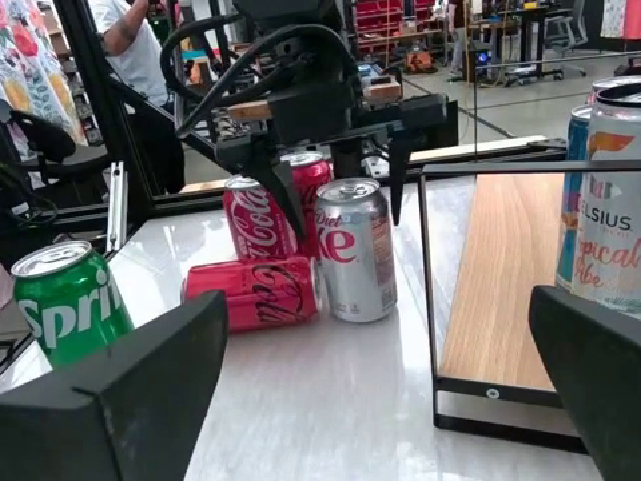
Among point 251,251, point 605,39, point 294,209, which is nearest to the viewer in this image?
point 294,209

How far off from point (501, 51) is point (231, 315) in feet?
15.966

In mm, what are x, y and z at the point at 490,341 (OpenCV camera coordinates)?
(115, 68, 290)

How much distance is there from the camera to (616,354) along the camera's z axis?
0.076m

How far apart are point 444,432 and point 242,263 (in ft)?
0.733

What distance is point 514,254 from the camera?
1.265 feet

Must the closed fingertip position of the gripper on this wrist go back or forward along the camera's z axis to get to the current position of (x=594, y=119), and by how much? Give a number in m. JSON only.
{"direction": "forward", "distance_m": 0.097}

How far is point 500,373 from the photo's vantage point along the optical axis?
263 millimetres

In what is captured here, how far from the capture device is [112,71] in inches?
26.64

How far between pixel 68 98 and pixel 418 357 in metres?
3.760

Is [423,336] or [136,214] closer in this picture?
[423,336]

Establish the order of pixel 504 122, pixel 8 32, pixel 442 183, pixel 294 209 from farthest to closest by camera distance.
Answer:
1. pixel 504 122
2. pixel 8 32
3. pixel 442 183
4. pixel 294 209

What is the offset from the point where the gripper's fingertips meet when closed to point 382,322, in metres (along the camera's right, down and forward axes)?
(0.043, 0.057, 0.294)

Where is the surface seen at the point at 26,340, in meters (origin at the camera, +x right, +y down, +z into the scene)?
(-0.312, 0.106, 0.470)

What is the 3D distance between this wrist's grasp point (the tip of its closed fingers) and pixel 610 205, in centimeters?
16.6

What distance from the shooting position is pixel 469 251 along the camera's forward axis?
0.402 m

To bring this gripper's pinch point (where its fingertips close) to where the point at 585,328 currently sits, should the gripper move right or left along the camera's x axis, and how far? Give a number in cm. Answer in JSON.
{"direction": "right", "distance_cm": 3.8}

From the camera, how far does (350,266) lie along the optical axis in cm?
38.0

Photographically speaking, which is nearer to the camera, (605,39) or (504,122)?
(504,122)

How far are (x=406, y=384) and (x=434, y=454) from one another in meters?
0.063

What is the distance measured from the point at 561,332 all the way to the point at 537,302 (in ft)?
0.038

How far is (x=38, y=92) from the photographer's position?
2.960 m

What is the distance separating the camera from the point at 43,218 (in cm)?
80.8

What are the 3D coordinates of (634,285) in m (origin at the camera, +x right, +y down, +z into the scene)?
(0.161, 0.023, 0.215)

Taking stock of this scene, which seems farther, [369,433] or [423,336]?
[423,336]

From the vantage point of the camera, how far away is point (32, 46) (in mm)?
3045

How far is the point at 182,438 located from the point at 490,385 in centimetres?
22.1
